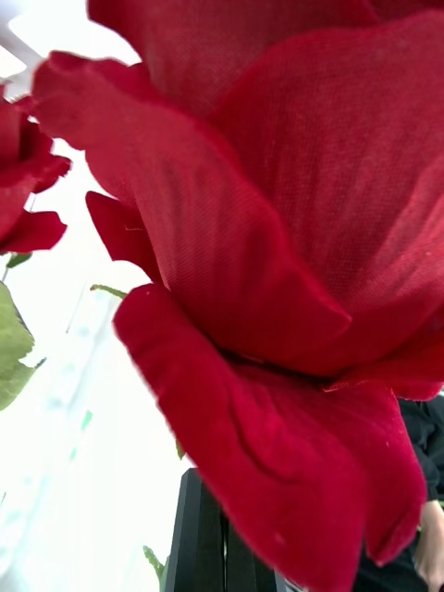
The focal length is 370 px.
Prompt: what depth is the spot at pixel [67, 416] at
Options: 12.3 cm | 23.8 cm
Response: 23.8 cm

Prompt: what depth is the spot at pixel [74, 412] at
Options: 15.6 cm | 24.0 cm | 37.0 cm
Response: 24.0 cm

Prompt: what depth is the spot at pixel [83, 427] at
Options: 43.3 cm | 23.9 cm
Response: 23.9 cm

